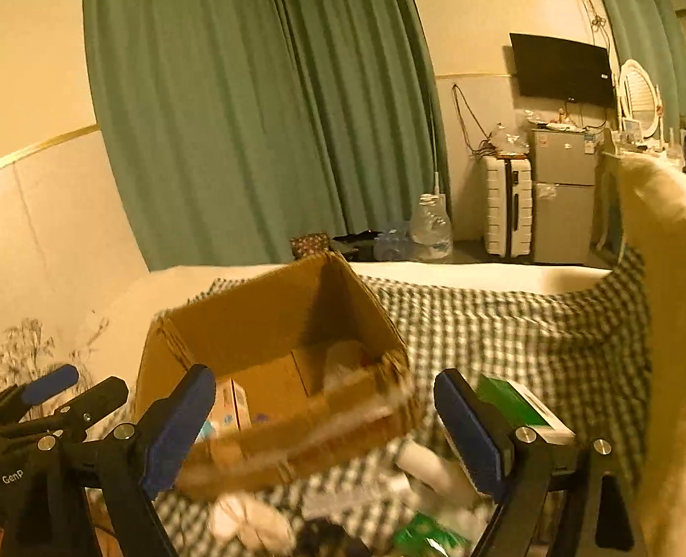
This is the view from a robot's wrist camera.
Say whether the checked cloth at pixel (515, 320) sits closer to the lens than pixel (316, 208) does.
yes
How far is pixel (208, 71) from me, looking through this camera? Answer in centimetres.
approx. 100.3 cm
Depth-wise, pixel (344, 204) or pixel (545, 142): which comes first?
pixel (545, 142)
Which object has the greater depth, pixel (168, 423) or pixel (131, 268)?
pixel (131, 268)
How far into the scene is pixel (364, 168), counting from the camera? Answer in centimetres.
approx. 207.6 cm
